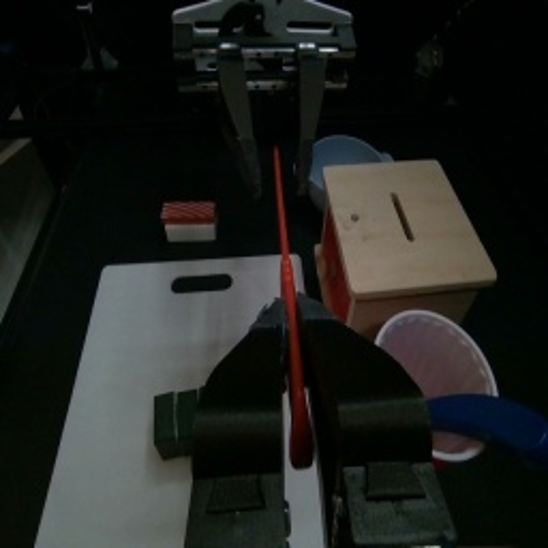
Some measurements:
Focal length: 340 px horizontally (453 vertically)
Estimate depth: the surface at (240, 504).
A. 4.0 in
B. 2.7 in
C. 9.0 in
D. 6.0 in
B
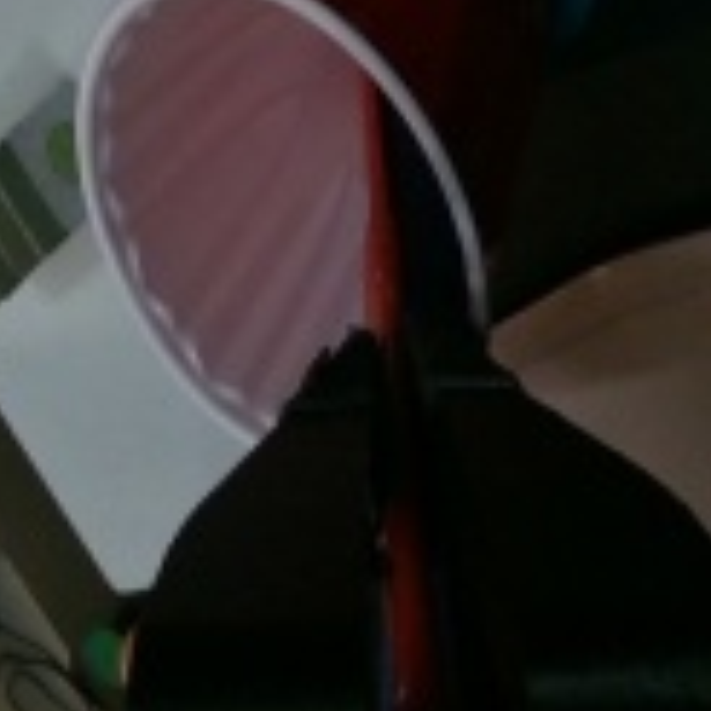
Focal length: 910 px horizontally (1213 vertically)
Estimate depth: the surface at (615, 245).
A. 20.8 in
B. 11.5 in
B
